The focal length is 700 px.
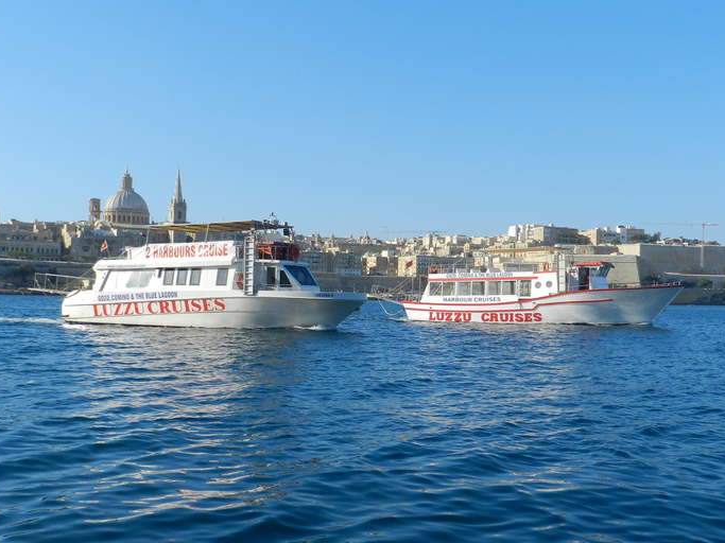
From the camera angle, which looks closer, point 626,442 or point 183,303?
point 626,442

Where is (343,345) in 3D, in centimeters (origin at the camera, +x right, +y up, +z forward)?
(-66, -256, 2438)

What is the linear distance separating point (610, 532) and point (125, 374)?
12.4m

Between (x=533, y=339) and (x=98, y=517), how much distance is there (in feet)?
77.1

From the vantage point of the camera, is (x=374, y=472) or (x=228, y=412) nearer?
(x=374, y=472)

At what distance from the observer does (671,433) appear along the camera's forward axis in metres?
11.3

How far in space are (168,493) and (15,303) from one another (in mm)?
66708

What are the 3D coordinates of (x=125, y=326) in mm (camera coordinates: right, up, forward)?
(-10175, -2354, 30450)

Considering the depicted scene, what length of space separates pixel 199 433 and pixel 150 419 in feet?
4.62

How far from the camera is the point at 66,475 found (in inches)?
333

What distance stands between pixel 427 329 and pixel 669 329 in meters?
14.6

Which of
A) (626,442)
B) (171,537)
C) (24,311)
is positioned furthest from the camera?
(24,311)

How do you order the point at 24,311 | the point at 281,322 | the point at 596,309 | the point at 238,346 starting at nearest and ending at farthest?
the point at 238,346, the point at 281,322, the point at 596,309, the point at 24,311

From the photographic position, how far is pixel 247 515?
7107mm

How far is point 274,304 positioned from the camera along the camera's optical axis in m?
27.3

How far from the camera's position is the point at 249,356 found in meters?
19.5

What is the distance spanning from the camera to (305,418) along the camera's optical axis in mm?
11713

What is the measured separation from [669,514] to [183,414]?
773cm

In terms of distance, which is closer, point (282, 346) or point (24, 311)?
point (282, 346)

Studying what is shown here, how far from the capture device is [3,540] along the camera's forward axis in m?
6.40

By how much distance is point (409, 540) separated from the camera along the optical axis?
6.56 metres

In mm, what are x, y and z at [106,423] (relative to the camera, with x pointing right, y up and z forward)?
(-4039, -2407, 11192)

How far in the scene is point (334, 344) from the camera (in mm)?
24388
